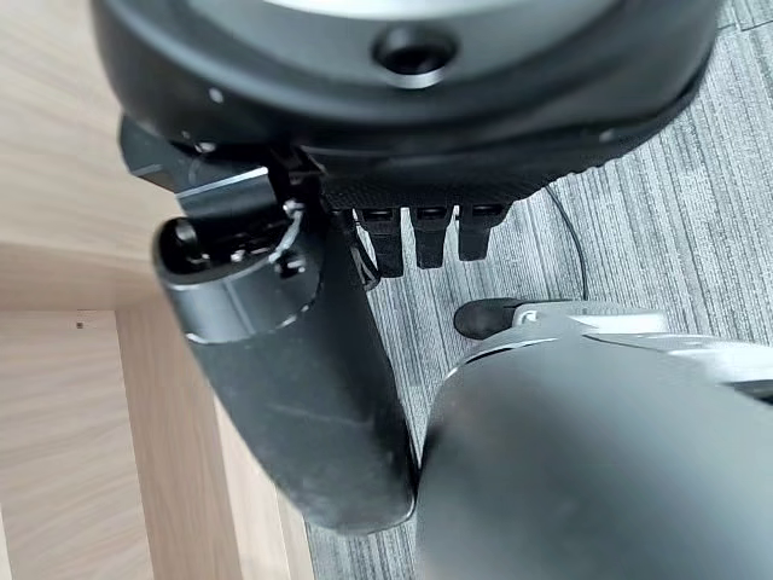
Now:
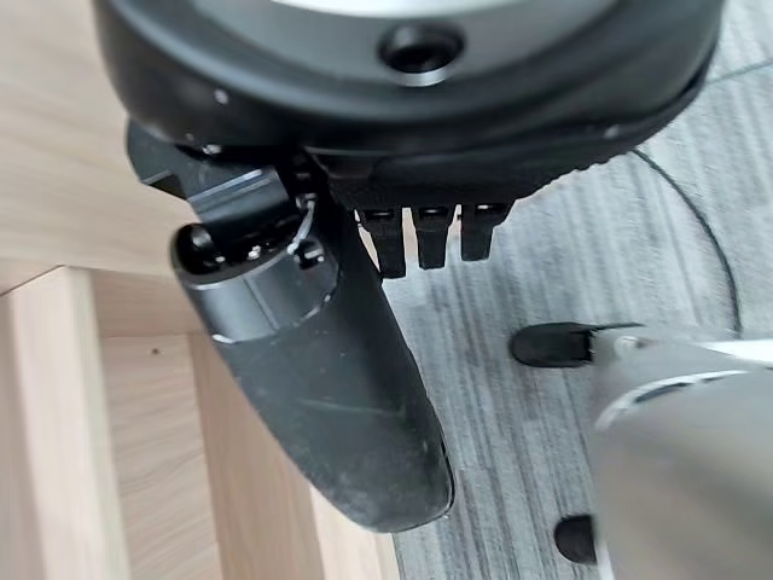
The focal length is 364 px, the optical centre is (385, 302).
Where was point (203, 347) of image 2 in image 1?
[129, 322]
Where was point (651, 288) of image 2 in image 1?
[515, 267]
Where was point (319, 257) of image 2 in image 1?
moved
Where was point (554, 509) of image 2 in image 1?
hidden
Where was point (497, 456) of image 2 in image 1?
hidden
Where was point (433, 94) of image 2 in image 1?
on the gripper
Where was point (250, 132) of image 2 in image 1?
on the gripper
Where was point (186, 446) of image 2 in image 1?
[109, 414]
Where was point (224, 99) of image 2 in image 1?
on the gripper
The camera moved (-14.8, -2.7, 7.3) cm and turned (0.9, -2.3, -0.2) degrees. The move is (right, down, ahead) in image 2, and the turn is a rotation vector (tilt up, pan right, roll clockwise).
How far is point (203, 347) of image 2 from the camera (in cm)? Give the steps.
In image 1: (129, 322)
Lens distortion: small
Without the rotation = (129, 322) rotated by (-0.9, 2.3, 0.2) degrees = (150, 326)
Shift in x = 150 - 203 = -53 px
Pixels from centre = 150 - 385 = -235 px
Depth = (focal length × move right - pixels from centre × move ahead) / shift = (364 × (-14.8) - (-235) × 7.3) / (-53) = (-5387.2 - (-1715.5)) / (-53) = -3671.7 / (-53) = 69.3 cm
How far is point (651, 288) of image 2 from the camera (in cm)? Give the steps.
In image 1: (515, 267)
Lens distortion: small
Without the rotation = (515, 267) rotated by (-0.9, 2.3, 0.2) degrees = (532, 273)
Shift in x = 532 - 651 = -119 px
Pixels from centre = 532 - 385 = 147 px
Depth = (focal length × move right - pixels from centre × move ahead) / shift = (364 × (-14.8) - 147 × 7.3) / (-119) = (-5387.2 - 1073.1) / (-119) = -6460.3 / (-119) = 54.3 cm
